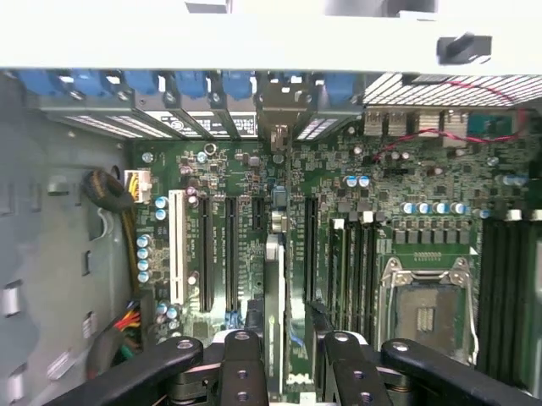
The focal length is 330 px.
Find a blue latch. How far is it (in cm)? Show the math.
Position in the image: (143, 84)
Opposite edges: (126, 82), (157, 82)
Apparent size = 157 - 126 = 31 px
Physical size ≈ 1.2 cm
Distance from the camera = focal length · physical size / apparent size = 330 · 1.2 / 31 = 12.8 cm
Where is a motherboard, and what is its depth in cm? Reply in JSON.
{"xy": [407, 177], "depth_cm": 26.2}
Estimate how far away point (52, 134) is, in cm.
16.7
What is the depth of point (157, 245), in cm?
25.8
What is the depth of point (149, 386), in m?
0.084
